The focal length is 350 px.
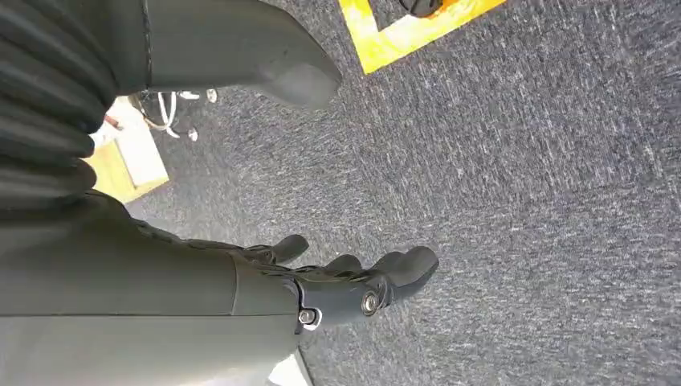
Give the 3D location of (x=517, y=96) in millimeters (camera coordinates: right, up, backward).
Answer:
(283, 158, -554)

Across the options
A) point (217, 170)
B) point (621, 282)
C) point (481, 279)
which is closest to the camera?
point (621, 282)

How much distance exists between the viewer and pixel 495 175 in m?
0.614

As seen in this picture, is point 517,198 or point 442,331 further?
point 442,331

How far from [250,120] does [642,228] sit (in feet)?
2.893

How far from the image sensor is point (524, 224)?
61.0 cm

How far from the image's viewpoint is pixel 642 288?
532mm

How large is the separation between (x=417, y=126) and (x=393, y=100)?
0.234ft

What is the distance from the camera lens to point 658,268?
0.513 m

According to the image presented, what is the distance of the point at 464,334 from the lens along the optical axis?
763 millimetres

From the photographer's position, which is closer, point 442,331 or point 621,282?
point 621,282

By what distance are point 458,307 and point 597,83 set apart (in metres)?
0.492

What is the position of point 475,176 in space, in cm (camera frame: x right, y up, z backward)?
(24.8, 3.5, -63.8)

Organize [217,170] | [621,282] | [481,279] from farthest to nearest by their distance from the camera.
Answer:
[217,170], [481,279], [621,282]

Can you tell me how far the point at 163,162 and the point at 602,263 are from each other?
1413mm

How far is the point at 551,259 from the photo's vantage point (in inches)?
23.67

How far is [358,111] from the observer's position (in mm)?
750

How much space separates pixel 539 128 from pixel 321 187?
20.01 inches

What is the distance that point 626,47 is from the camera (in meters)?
0.456

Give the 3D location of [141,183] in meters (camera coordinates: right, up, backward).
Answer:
(-0.896, 0.053, -1.552)

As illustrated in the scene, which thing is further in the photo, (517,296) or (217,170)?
(217,170)

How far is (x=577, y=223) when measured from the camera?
0.560 m

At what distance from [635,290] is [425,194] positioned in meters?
0.370
